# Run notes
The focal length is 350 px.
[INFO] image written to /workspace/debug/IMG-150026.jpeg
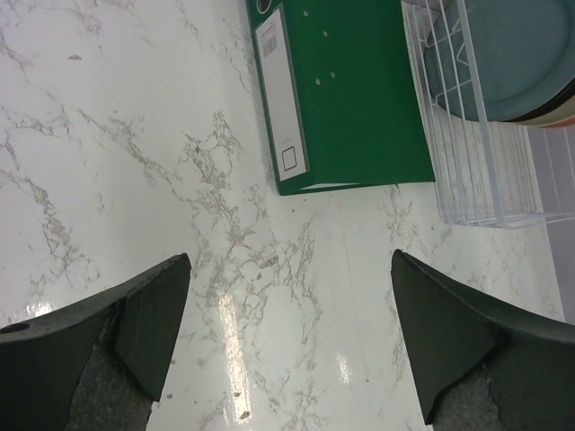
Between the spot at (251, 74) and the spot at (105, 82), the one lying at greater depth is the spot at (251, 74).
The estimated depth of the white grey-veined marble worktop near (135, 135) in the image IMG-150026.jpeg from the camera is 14 in.
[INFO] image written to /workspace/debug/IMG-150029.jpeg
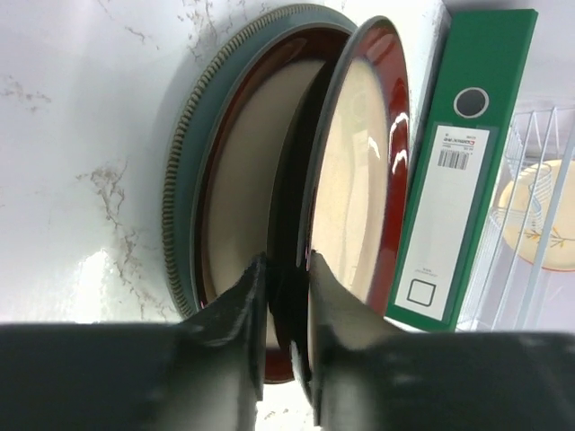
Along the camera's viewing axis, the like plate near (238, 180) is 6 in out.
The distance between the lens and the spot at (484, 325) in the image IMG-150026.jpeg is 3 in.
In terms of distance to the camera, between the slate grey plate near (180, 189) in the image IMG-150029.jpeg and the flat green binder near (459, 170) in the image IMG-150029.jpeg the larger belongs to the flat green binder.
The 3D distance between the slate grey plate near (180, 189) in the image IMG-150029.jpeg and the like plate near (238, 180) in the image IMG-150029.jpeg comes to 1 in.
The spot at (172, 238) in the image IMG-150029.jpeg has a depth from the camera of 6 in.
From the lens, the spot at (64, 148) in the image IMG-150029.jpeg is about 5 in away.
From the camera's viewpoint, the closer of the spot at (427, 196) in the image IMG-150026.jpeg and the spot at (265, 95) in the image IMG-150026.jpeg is the spot at (265, 95) in the image IMG-150026.jpeg.
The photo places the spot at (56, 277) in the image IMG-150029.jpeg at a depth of 6 in.
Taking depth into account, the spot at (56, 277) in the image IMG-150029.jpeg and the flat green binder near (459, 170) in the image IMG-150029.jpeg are 13 in apart.
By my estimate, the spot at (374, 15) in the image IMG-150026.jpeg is 20 in from the camera.
